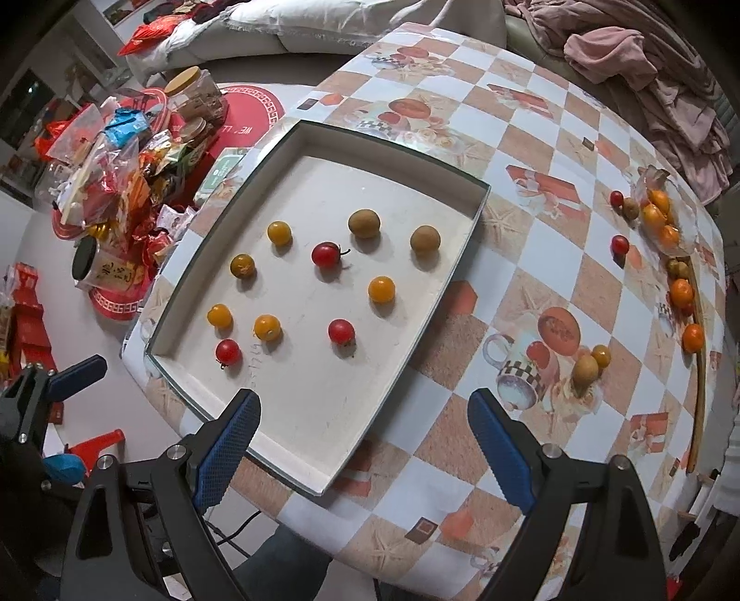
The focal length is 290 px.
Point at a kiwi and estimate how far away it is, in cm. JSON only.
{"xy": [363, 224], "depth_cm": 22.7}
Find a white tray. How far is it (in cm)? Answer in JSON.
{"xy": [322, 395], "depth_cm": 22.4}
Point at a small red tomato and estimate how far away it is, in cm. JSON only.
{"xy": [340, 328], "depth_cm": 21.7}
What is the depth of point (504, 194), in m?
0.244
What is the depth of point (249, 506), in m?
0.743
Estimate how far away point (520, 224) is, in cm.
23.7
